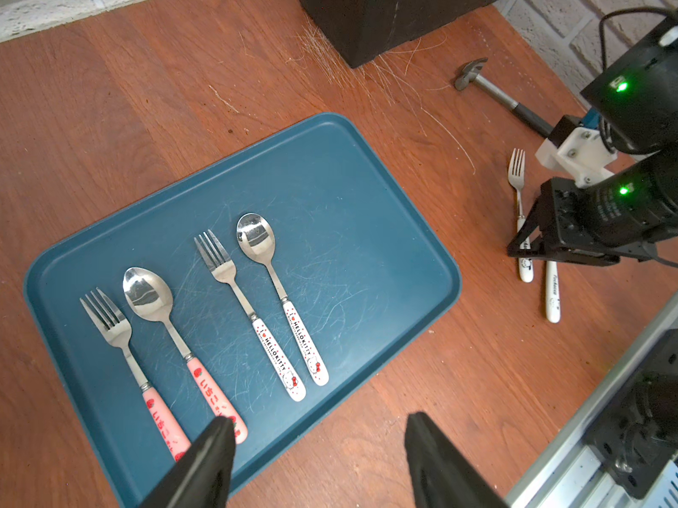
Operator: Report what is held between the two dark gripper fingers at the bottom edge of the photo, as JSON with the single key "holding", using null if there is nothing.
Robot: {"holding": null}
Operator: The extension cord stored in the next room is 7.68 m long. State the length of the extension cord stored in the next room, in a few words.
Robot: 7.68 m
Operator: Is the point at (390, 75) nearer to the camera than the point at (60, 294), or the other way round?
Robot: The point at (60, 294)
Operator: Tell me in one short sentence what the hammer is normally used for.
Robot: It is used for driving in nails.
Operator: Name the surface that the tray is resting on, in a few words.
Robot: a reddish-brown wooden surface
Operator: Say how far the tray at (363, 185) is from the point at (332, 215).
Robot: 6 cm
